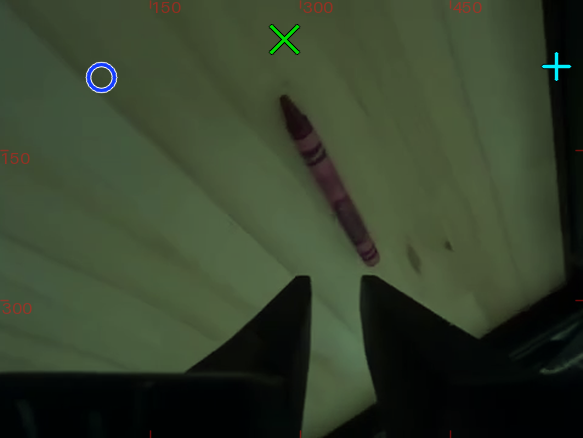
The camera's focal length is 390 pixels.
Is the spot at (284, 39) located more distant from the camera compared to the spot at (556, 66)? No
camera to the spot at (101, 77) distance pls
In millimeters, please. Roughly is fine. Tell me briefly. I'd say 109 mm.
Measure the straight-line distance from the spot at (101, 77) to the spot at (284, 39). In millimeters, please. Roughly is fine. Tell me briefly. roughly 53 mm
